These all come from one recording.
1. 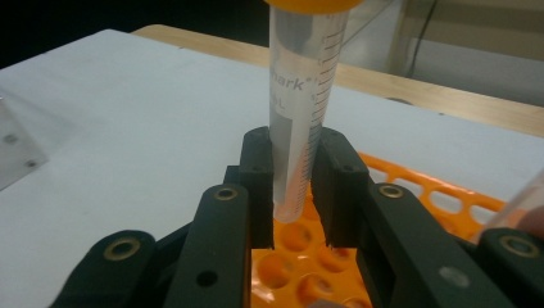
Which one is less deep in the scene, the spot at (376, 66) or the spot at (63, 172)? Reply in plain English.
Comparing the spot at (376, 66) with the spot at (63, 172), the nearer to the camera is the spot at (63, 172).
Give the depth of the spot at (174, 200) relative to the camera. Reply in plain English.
The spot at (174, 200) has a depth from the camera of 23.7 cm.
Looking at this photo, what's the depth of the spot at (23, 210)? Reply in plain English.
The distance from the camera to the spot at (23, 210) is 23.5 cm.
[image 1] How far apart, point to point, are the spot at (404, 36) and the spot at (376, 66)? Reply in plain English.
The real-world distance between the spot at (404, 36) and the spot at (376, 66) is approximately 49.4 cm.
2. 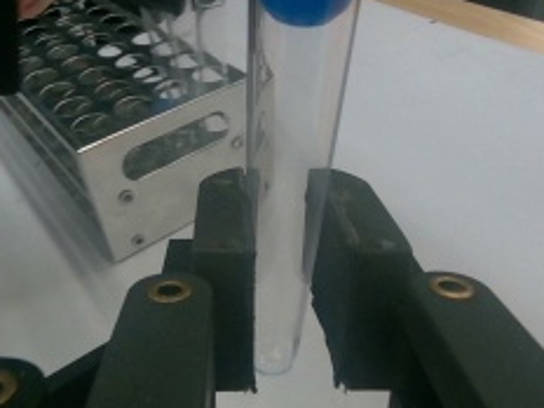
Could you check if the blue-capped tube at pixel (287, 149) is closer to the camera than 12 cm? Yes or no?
Yes
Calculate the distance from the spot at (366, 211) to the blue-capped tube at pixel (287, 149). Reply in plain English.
Measured in 3D, the distance from the spot at (366, 211) to the blue-capped tube at pixel (287, 149) is 2.7 cm.
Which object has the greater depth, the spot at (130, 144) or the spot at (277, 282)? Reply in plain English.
When the spot at (130, 144) and the spot at (277, 282) are compared by camera distance, the farther is the spot at (130, 144).
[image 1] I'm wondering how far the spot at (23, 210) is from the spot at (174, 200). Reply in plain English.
The actual distance between the spot at (174, 200) and the spot at (23, 210) is close to 12.8 cm.
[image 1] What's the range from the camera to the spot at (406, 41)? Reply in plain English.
Along the camera's viewing axis, the spot at (406, 41) is 134.0 cm out.
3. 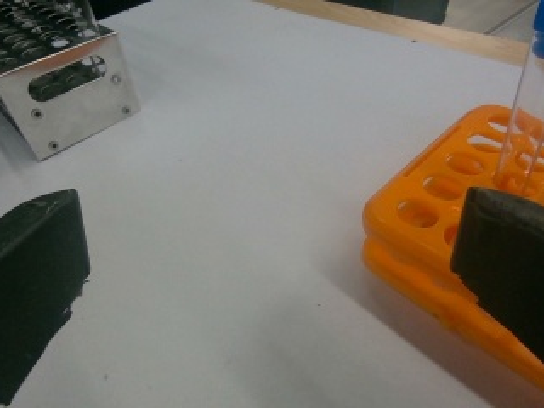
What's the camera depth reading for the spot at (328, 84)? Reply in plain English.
The spot at (328, 84) appears at a camera distance of 35.1 cm.
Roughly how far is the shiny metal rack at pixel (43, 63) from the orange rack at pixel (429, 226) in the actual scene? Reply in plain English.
The segment joining the shiny metal rack at pixel (43, 63) and the orange rack at pixel (429, 226) has a length of 28.1 cm.
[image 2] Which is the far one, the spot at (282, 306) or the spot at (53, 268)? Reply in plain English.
Between the spot at (282, 306) and the spot at (53, 268), the greater distance from the camera belongs to the spot at (53, 268).
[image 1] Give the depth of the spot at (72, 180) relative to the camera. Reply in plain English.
Along the camera's viewing axis, the spot at (72, 180) is 25.8 cm out.
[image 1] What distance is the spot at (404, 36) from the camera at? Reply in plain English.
The photo places the spot at (404, 36) at a depth of 133.2 cm.
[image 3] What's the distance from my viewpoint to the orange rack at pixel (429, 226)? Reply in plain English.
The depth at the orange rack at pixel (429, 226) is 17.0 cm.
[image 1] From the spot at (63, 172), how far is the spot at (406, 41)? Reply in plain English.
The 3D distance between the spot at (63, 172) and the spot at (406, 41) comes to 148.4 cm.
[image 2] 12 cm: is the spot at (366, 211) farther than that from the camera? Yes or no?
No
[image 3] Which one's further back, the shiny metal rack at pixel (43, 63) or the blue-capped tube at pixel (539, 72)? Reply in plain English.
Between the shiny metal rack at pixel (43, 63) and the blue-capped tube at pixel (539, 72), the more distant from the lens is the shiny metal rack.
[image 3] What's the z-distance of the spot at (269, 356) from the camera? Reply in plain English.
Along the camera's viewing axis, the spot at (269, 356) is 17.6 cm out.
